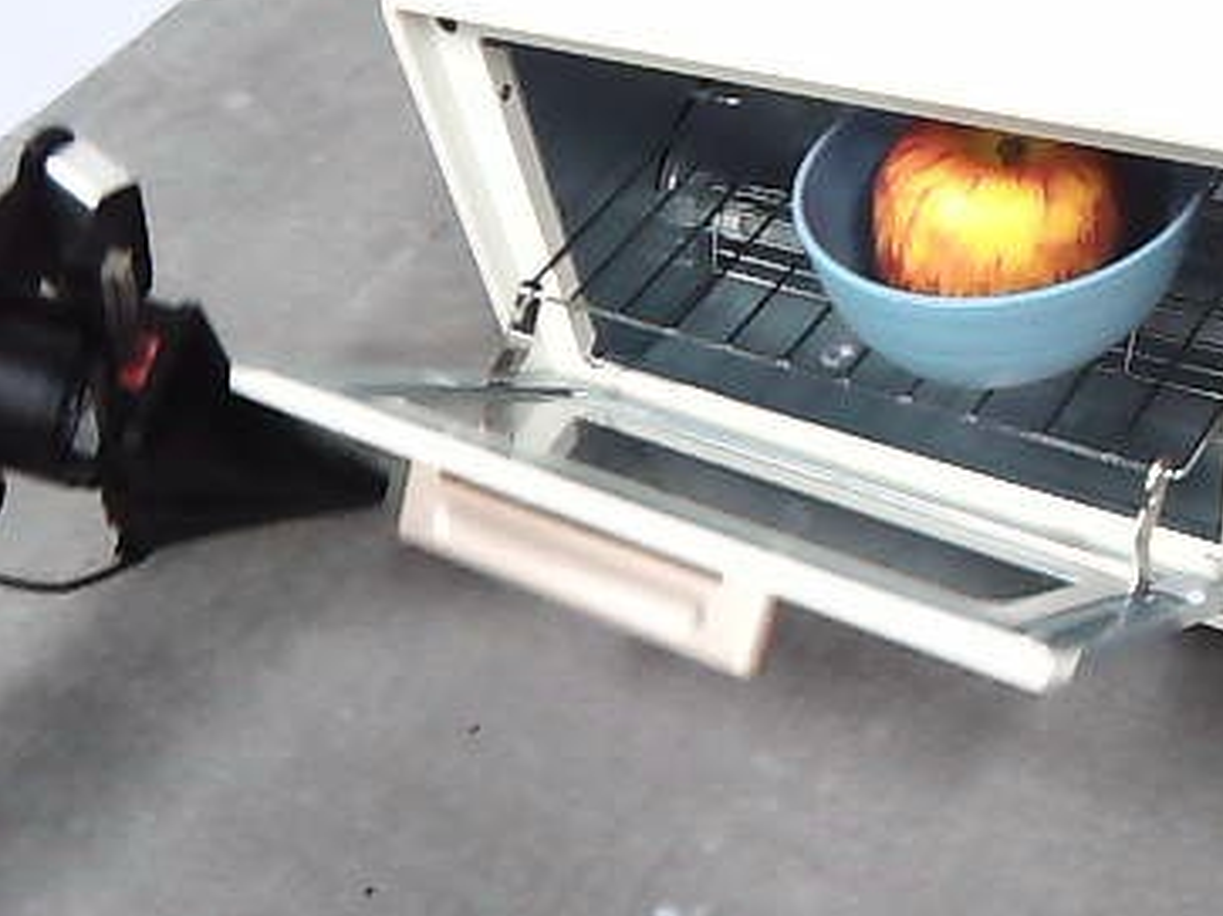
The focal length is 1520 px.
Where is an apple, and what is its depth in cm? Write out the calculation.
Pixel: (984, 211)
Edge pixels: (871, 202), (1124, 225)
Size in pixels = √((1124 - 871)² + (225 - 202)²) = 254 px
True size ≈ 7.4 cm
Distance = focal length · true size / size in pixels = 1520 · 7.4 / 254 = 44.3 cm
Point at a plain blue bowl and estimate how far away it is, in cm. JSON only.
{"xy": [998, 339], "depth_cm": 44.2}
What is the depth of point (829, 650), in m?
0.555
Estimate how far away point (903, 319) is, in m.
0.445
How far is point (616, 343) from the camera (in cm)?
59.7
